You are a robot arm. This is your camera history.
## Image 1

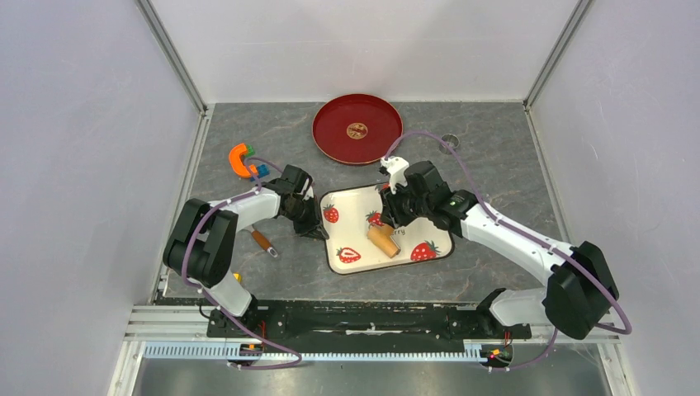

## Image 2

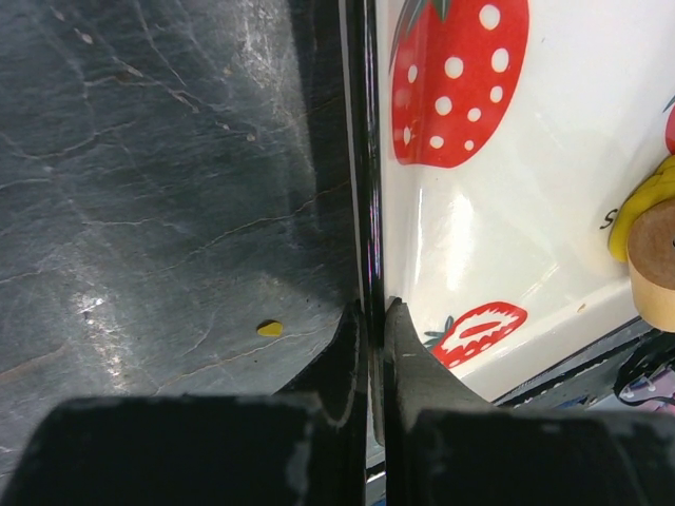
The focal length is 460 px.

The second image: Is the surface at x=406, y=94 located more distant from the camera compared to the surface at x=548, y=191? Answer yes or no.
no
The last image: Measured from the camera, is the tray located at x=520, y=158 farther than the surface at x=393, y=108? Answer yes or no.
yes
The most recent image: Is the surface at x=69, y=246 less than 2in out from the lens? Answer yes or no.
no
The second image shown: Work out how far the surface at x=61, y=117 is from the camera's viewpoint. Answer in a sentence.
The camera is 3.2in from the surface at x=61, y=117.
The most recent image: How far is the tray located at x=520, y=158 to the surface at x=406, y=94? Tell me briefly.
roughly 2.1in
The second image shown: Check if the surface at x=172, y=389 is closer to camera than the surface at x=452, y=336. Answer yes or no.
yes
